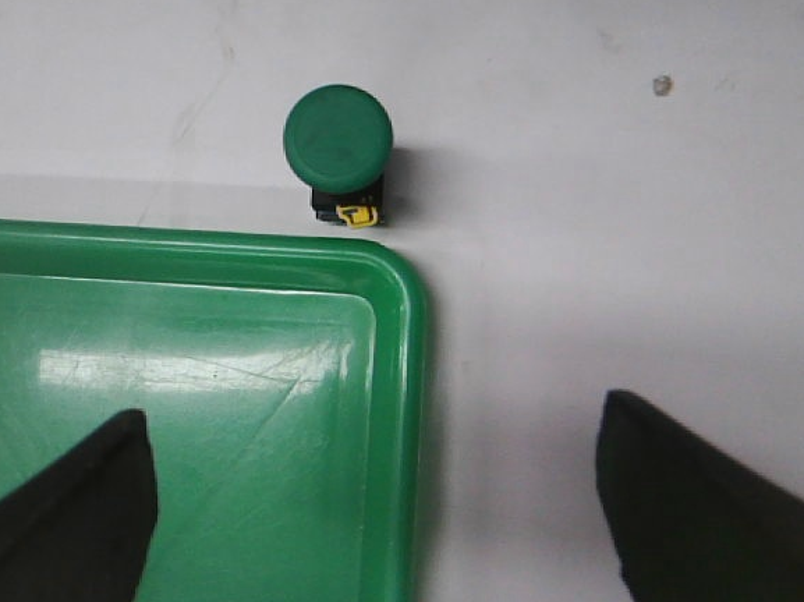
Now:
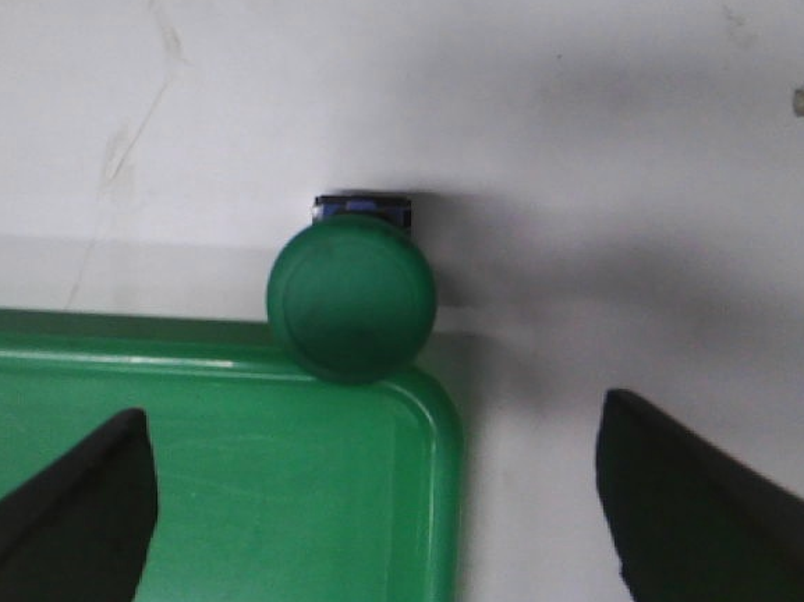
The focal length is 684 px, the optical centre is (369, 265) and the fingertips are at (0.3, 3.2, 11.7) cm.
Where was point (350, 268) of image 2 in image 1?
[338, 109]
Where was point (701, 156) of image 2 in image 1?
[593, 122]
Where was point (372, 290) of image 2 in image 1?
[352, 127]
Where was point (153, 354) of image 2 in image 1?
[196, 241]
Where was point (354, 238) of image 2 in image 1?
[340, 92]
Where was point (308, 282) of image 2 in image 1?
[310, 118]
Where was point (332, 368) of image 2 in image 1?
[325, 174]
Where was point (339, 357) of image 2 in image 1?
[329, 167]
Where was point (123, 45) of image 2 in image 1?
[195, 54]
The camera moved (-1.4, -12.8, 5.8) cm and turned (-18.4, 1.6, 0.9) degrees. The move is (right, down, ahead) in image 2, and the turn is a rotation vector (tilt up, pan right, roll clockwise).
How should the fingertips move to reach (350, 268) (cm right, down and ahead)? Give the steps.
Match in image 1: (338, 109)
Lens distortion: small
Without the rotation = (338, 109) rotated by (18.4, -1.6, -0.9) degrees = (308, -150)
Disparity in y = -150 − 268 = -418 px
Pixels from centre = -150 − 265 = -415 px
Depth = (focal length × move down − pixels from centre × move ahead) / disparity = (684 × (-12.8) − (-415) × 5.8) / (-418) = (-8755.2 − (-2407)) / (-418) = -6348.2 / (-418) = 15.2 cm
Right of the camera = (x − centre x) × depth / focal length = (350 − 369) × 15.2 / 684 = -0.4 cm
Down from the camera = (y − centre y) × depth / focal length = (268 − 265) × 15.2 / 684 = 0.1 cm
From the fingertips = (right, down, depth) − fingertips = (-0.4, 0.1, 15.2) − (0.3, 3.2, 11.7) = (-0.7, -3.1, 3.5) cm
Between the fingers? no
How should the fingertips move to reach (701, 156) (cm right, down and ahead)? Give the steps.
Match in image 1: (593, 122)
Lens distortion: small
Without the rotation = (593, 122) rotated by (18.4, -1.6, -0.9) degrees = (596, -135)
Disparity in y = -135 − 156 = -291 px
Pixels from centre = -135 − 265 = -400 px
Depth = (focal length × move down − pixels from centre × move ahead) / disparity = (684 × (-12.8) − (-400) × 5.8) / (-291) = (-8755.2 − (-2320)) / (-291) = -6435.2 / (-291) = 22.1 cm
Right of the camera = (x − centre x) × depth / focal length = (701 − 369) × 22.1 / 684 = 10.7 cm
Down from the camera = (y − centre y) × depth / focal length = (156 − 265) × 22.1 / 684 = -3.5 cm
From the fingertips = (right, down, depth) − fingertips = (10.7, -3.5, 22.1) − (0.3, 3.2, 11.7) = (10.4, -6.7, 10.4) cm
Between the fingers? no
